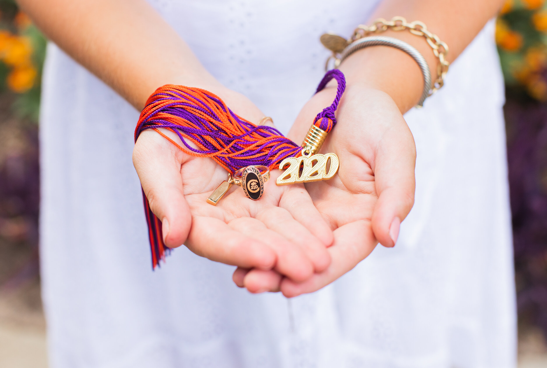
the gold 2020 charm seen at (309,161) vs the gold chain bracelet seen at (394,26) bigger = The gold chain bracelet.
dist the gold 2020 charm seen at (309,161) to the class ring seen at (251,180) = 38mm.
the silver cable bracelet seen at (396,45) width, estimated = 56mm.
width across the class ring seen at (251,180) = 21mm.
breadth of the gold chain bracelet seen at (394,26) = 57mm.
